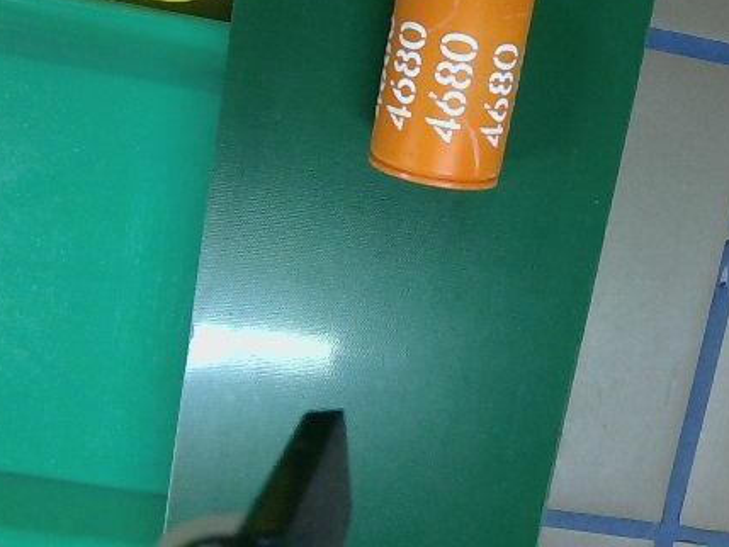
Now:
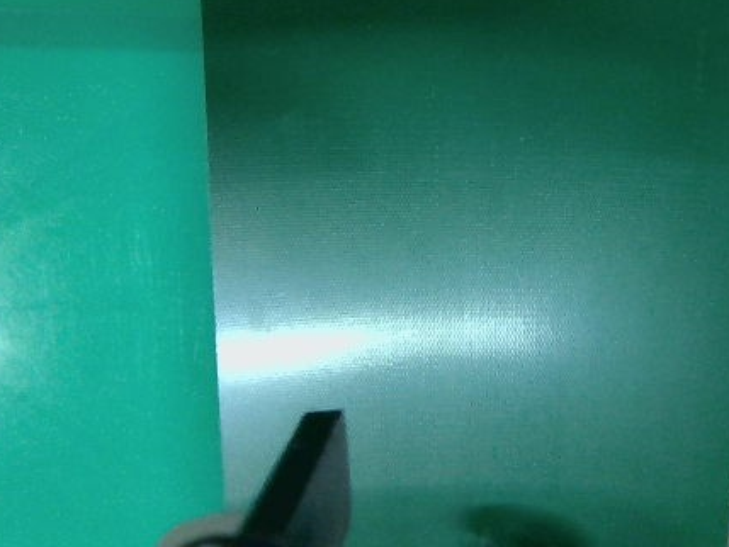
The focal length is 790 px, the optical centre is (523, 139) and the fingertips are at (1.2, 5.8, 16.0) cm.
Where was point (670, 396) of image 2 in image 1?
[512, 410]
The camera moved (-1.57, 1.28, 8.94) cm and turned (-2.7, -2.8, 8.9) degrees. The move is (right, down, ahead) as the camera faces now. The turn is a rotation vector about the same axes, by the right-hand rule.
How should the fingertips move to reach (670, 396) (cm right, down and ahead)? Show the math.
In image 1: (512, 410)
Lens distortion: small
Without the rotation = (512, 410) rotated by (2.7, 2.8, -8.9) degrees = (589, 365)
Parallax in x = 589 - 670 = -81 px
Pixels from centre = 589 - 523 = 66 px
Depth = (focal length · move right - pixels from centre · move ahead) / parallax = (790 · (-1.57) - 66 · 8.94) / (-81) = (-1240.3 - 590.04) / (-81) = -1830.34 / (-81) = 22.6 cm
Right of the camera = (x - centre x) · depth / focal length = (670 - 523) · 22.6 / 790 = 4.2 cm
Down from the camera = (y - centre y) · depth / focal length = (396 - 139) · 22.6 / 790 = 7.4 cm
From the fingertips = (right, down, depth) - fingertips = (4.2, 7.4, 22.6) - (1.2, 5.8, 16.0) = (3.0, 1.6, 6.6) cm
Is that point where the fingertips would close? no
